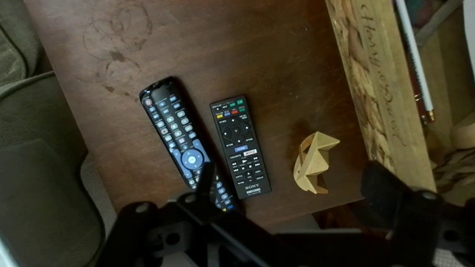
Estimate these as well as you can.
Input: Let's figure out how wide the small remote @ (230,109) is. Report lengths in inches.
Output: 1.7 inches, roughly.
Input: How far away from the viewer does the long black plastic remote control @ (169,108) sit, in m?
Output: Roughly 0.320 metres from the viewpoint.
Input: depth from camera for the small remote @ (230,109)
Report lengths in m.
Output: It's 0.327 metres away.
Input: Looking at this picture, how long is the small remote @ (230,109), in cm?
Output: About 12.8 centimetres.
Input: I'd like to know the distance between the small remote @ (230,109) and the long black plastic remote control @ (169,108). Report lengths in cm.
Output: They're about 7.2 centimetres apart.
